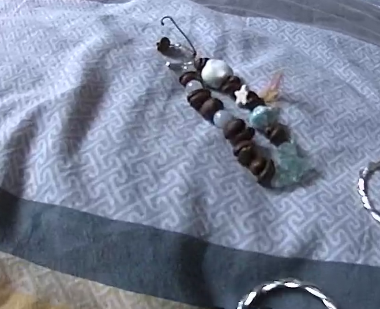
If I'm looking through this camera, how far away is the surface at (97, 28)?
Close to 0.207m.
If I'm looking through this camera, how far away is the surface at (282, 93)?
Close to 0.177m.
If I'm looking through this camera, how far away is the surface at (37, 86)?
Close to 0.168m.
If I'm looking through this camera, how far away is the surface at (326, 42)?
Close to 0.227m.
If I'm looking through this camera, how far away is the surface at (101, 126)?
Close to 0.151m.
